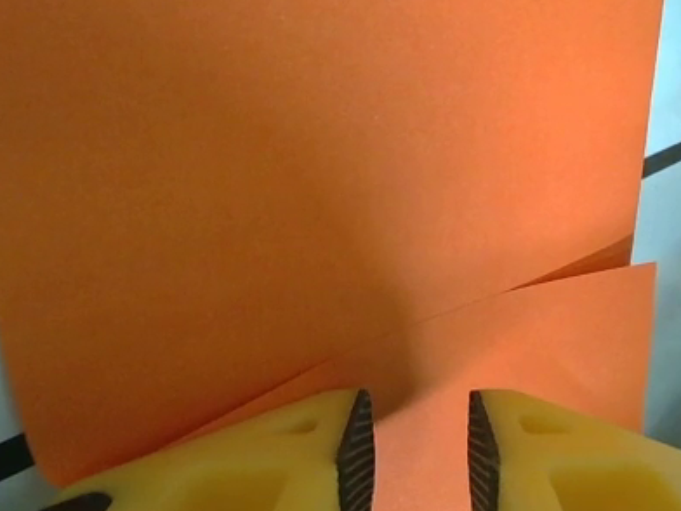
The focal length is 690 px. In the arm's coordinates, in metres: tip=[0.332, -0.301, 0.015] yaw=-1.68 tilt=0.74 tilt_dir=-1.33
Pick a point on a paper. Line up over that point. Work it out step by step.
Paper: at (310, 61)
Going straight down, the gripper lands at: (396, 404)
Gap right in the image ~ -0.013 m
Gap up in the image ~ 0.049 m
Image right, in the arm's axes = (cos(yaw), sin(yaw)) = (cos(-1.68), sin(-1.68)) = (-0.109, -0.994)
Image up, in the arm's axes = (-sin(yaw), cos(yaw)) = (0.994, -0.109)
Move = gap right * image right + gap up * image up = -0.013 * (-0.109, -0.994) + 0.049 * (0.994, -0.109) = (0.050, 0.008) m
Goal = tip + move = (0.332, -0.301) + (0.050, 0.008) = (0.382, -0.293) m
Distance to move = sqrt(0.050**2 + 0.008**2) = 0.051 m
Lined up to begin with (within 0.02 m)? 0.051 >= 0.02, so no
